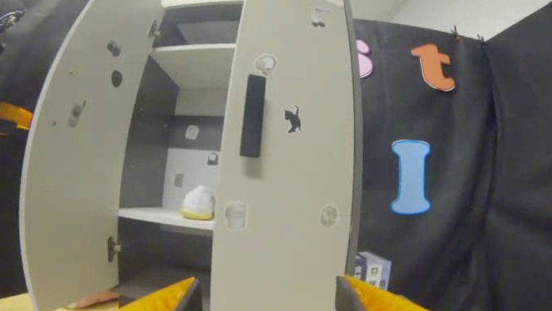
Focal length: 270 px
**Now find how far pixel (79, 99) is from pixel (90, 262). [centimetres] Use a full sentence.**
The actual distance between pixel (90, 262) and pixel (79, 99) is close to 33.7cm.

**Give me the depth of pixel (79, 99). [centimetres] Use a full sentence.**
From the lens, pixel (79, 99) is about 34.8cm away.

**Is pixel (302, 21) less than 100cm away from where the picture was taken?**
Yes

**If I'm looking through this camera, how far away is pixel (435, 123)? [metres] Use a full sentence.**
Pixel (435, 123) is at a depth of 0.956m.

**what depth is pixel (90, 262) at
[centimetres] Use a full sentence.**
Pixel (90, 262) sits 37.1cm from the camera.

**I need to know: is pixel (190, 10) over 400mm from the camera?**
Yes

